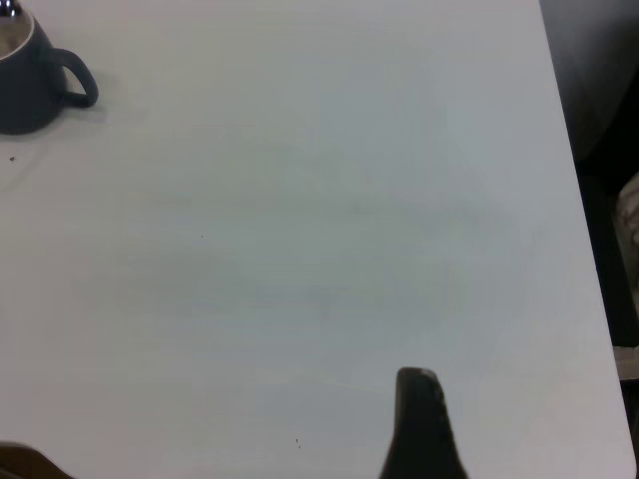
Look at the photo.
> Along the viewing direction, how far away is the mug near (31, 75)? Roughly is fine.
approx. 51cm
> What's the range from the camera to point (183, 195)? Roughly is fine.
approx. 54cm
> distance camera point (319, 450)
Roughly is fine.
approx. 44cm
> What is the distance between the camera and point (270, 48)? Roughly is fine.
approx. 63cm
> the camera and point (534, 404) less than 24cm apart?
no
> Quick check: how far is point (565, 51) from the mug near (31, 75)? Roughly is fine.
approx. 77cm
